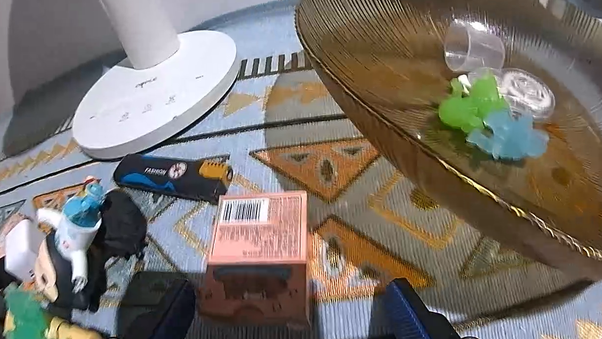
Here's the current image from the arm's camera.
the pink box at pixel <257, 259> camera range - 11.7 centimetres.
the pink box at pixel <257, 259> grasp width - 4.0 centimetres.
